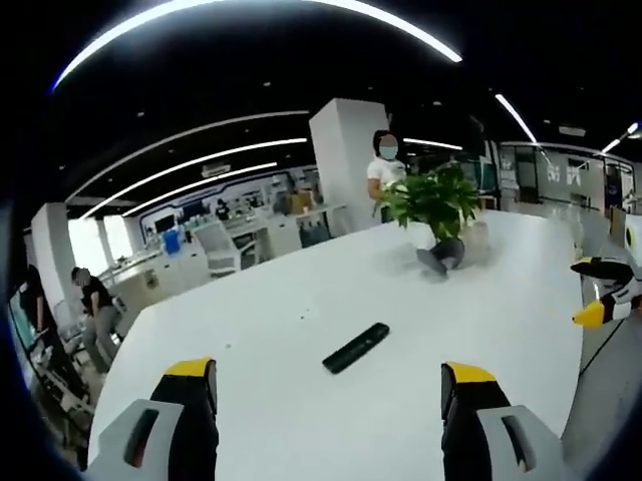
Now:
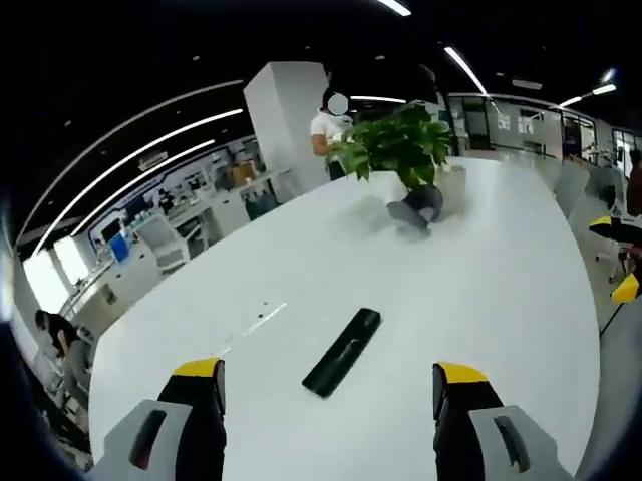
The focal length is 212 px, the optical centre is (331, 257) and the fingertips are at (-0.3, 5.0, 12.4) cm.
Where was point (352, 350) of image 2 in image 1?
[364, 347]
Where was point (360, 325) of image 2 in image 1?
[374, 333]
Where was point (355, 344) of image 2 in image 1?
[368, 344]
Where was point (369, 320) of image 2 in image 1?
[381, 331]
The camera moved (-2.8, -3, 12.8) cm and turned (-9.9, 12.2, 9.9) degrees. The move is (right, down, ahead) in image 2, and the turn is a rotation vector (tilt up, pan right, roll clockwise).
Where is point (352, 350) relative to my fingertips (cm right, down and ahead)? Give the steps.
Match in image 1: (364, 347)
Lens distortion: small
Corrected for the turn = (364, 347) rotated by (9.9, -12.2, -9.9) degrees = (329, 303)
Parallax in y = 303 − 350 = -47 px
Pixels from centre = 303 − 257 = 46 px
Depth = (focal length × move down − pixels from centre × move ahead) / parallax = (212 × (-3) − 46 × 12.8) / (-47) = (-636 − 588.8) / (-47) = -1224.8 / (-47) = 26.1 cm
Right of the camera ≈ 2.8 cm
Down from the camera ≈ 12.2 cm
From the fingertips = (right, down, depth) − fingertips = (2.8, 12.2, 26.1) − (-0.3, 5.0, 12.4) = (3.1, 7.2, 13.7) cm
Would the fingertips close on that exact spot? no
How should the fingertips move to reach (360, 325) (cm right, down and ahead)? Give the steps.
Match in image 1: (374, 333)
Lens distortion: too large to triangulate
Depth ≈ 29.8 cm
Right of the camera ≈ 4.2 cm
Down from the camera ≈ 9.8 cm
From the fingertips = (right, down, depth) − fingertips = (4.2, 9.8, 29.8) − (-0.3, 5.0, 12.4) = (4.5, 4.8, 17.4) cm
Would the fingertips close on that exact spot? no
